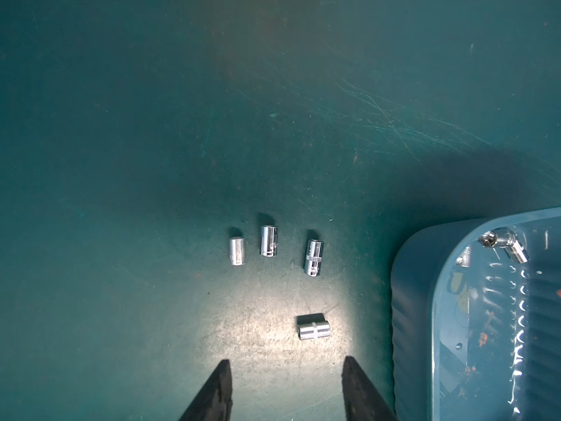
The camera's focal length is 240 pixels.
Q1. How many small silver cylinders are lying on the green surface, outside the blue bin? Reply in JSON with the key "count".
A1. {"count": 4}

Q2. Quick one: depth of the loose socket at column 313, row 327, in metres? A rough figure will do.
A2. About 0.18 m.

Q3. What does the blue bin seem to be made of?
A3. Blue plastic

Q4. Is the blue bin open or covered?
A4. The blue bin is open at the top.

Q5. Tell me the distance between the camera and the spot at column 361, row 197. (Unit: metres) A rough figure will do.
A5. About 0.19 m.

